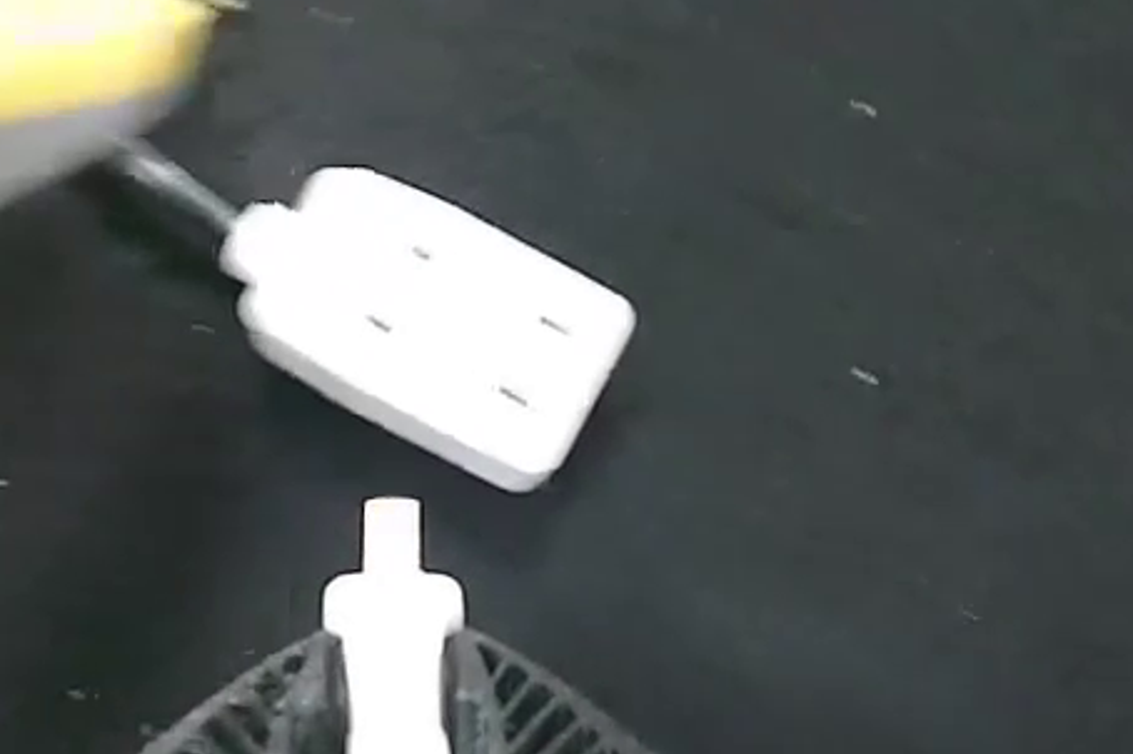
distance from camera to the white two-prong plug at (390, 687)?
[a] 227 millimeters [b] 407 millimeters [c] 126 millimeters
[c]
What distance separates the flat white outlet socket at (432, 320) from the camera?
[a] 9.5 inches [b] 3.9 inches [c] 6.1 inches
[c]
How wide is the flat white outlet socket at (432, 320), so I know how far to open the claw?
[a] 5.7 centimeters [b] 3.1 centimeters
[b]
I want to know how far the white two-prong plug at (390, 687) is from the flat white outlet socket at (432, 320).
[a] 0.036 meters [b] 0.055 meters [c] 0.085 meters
[b]
